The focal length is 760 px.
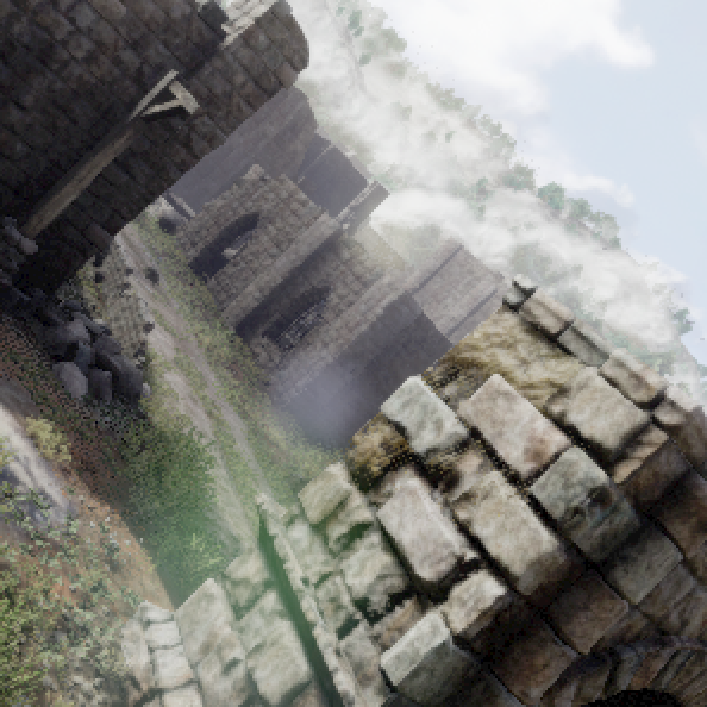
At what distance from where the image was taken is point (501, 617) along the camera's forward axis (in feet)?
21.8

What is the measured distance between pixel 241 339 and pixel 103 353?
47.9 ft

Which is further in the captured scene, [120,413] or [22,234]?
[120,413]

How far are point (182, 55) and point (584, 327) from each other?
9.52 meters

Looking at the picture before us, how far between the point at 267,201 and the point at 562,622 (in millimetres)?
28144

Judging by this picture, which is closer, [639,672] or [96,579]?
[639,672]

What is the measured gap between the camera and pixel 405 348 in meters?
27.4

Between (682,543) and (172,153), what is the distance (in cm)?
1106

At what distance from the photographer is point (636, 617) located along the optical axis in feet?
25.0

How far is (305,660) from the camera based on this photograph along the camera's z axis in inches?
286

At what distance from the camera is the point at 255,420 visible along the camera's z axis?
867 inches

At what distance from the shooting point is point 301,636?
7477 millimetres

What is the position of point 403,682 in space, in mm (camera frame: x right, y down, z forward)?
(419, 2708, 6526)

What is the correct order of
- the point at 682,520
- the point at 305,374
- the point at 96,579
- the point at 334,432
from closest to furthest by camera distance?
the point at 682,520, the point at 96,579, the point at 305,374, the point at 334,432

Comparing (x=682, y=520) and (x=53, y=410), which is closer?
(x=682, y=520)

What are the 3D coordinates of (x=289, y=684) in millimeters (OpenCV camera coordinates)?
(-584, 2999, 7177)

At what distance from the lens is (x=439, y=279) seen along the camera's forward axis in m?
52.7

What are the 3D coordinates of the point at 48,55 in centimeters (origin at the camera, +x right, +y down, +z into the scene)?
(-508, -500, 1244)

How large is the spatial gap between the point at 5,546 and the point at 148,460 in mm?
4941

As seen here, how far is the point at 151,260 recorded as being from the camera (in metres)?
26.8

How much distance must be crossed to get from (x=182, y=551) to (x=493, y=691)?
18.8 ft

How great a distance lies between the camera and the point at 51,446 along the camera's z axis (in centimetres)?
1007

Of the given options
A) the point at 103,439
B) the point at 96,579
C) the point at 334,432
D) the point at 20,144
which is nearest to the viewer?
the point at 96,579
